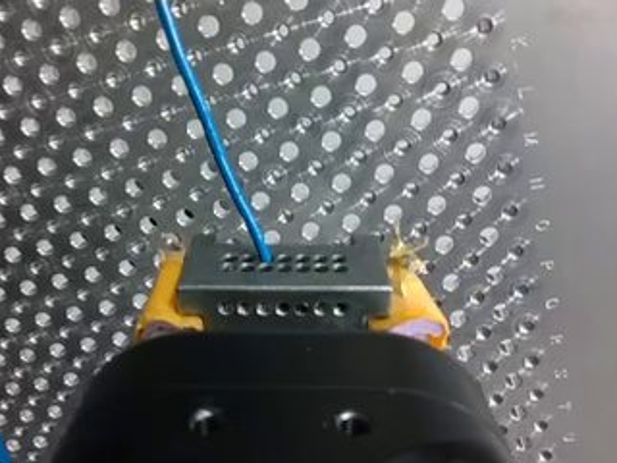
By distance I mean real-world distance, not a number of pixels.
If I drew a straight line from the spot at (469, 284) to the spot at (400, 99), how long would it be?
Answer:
around 0.09 m
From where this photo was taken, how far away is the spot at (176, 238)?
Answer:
around 0.29 m
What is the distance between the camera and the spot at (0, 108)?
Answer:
around 0.28 m
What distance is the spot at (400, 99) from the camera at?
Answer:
around 0.25 m
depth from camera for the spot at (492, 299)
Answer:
around 0.28 m
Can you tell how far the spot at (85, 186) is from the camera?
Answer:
around 0.28 m
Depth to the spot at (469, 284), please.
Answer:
around 0.28 m
